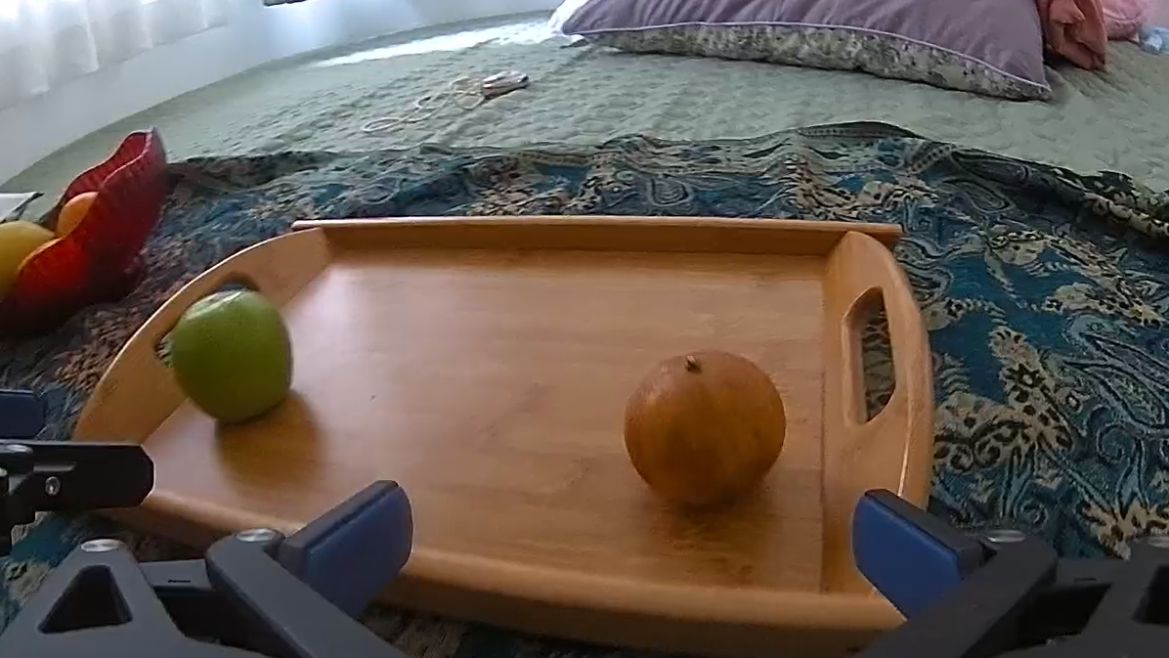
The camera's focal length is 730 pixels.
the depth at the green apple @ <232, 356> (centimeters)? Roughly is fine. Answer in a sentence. The z-distance from the camera to the green apple @ <232, 356> is 27 centimeters.
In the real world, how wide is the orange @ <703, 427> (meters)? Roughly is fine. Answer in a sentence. Width-wise, the orange @ <703, 427> comes in at 0.05 meters.
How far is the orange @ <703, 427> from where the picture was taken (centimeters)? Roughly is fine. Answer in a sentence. Looking through the camera, the orange @ <703, 427> is about 21 centimeters away.
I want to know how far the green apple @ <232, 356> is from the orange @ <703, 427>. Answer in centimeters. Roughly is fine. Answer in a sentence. Measured point to point, the green apple @ <232, 356> and the orange @ <703, 427> are 19 centimeters apart.
